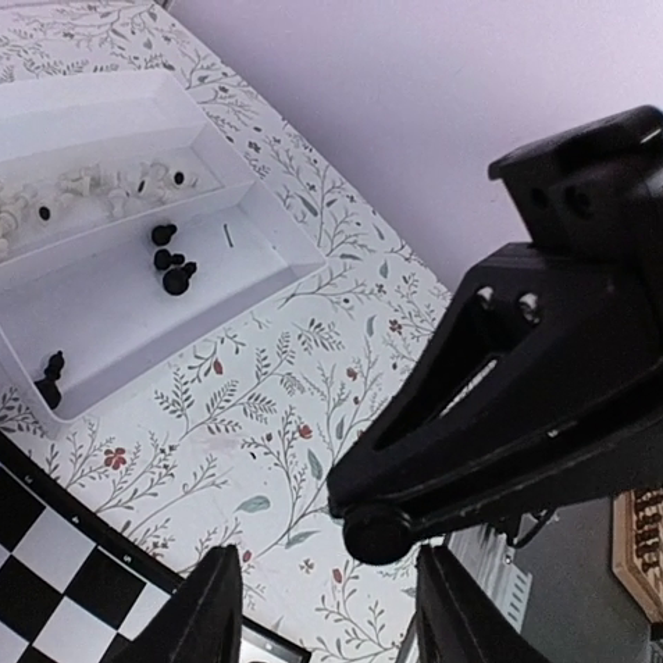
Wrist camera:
Measured in the wrist cam image, the black-and-grey checked chessboard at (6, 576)'s vertical distance from the end effector's aim line is 90 millimeters down.
Seen from the camera, the black-and-grey checked chessboard lies at a depth of 166 millimeters.
Along where the gripper points, the separation between its tips and the white tray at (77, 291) is 202 millimeters.
The arm's lateral step to align the jaws with the white tray is 167 millimeters left.
The lateral move that lines the hand up with the black-and-grey checked chessboard is 152 millimeters left.
